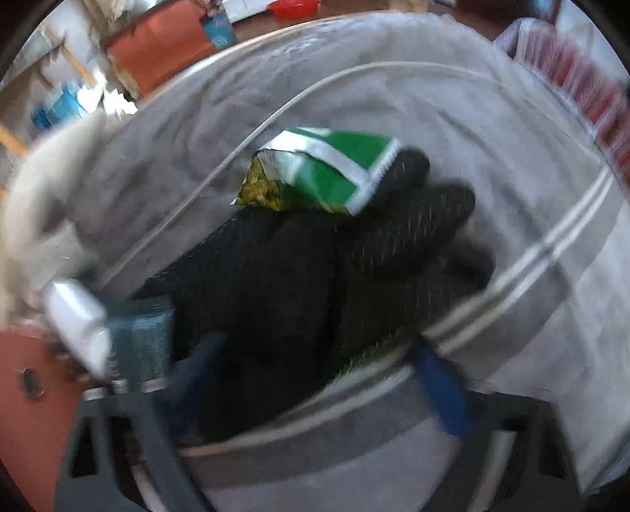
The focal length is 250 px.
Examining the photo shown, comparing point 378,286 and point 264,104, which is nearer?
point 378,286

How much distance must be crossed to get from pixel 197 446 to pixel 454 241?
0.530ft

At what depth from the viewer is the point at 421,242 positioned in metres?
0.09

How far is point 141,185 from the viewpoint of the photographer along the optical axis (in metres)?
0.14

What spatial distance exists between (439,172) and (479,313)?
0.07m

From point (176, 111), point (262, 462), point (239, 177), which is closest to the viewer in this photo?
point (262, 462)

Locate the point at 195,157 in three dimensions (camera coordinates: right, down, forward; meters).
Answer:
(-0.076, -0.063, 0.135)

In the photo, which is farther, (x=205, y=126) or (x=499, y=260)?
(x=205, y=126)

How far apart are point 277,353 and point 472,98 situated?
8.11 inches

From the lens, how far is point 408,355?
9.1cm

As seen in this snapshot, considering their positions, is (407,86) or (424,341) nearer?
(424,341)

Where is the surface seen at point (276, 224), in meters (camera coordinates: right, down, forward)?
(-0.017, -0.014, 0.104)

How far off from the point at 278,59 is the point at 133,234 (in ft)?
0.59

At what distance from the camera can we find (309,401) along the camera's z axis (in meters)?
0.09

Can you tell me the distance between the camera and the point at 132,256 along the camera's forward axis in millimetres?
120

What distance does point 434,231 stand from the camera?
89 mm

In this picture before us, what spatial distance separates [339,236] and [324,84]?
0.12 meters

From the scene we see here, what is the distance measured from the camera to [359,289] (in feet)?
0.30

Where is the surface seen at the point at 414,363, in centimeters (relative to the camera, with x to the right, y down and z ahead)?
(4.1, 4.3, 8.8)

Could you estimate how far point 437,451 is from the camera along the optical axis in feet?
0.24

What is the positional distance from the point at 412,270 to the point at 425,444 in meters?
0.08

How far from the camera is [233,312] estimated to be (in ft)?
0.31

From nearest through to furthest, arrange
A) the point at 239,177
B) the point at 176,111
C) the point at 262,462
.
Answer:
the point at 262,462, the point at 239,177, the point at 176,111
